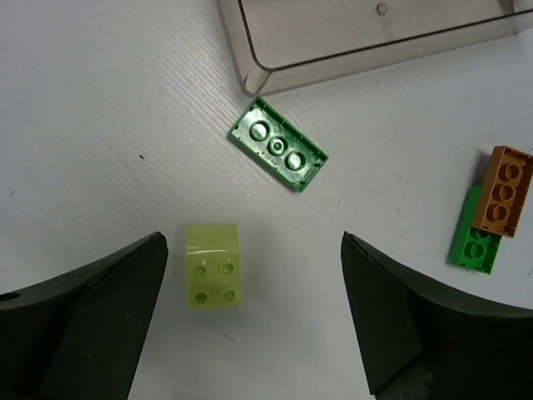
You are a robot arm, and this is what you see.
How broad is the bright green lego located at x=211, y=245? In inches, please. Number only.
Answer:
1.2
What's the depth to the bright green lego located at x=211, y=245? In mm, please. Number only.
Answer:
193
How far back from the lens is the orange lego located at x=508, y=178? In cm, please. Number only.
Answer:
24.1
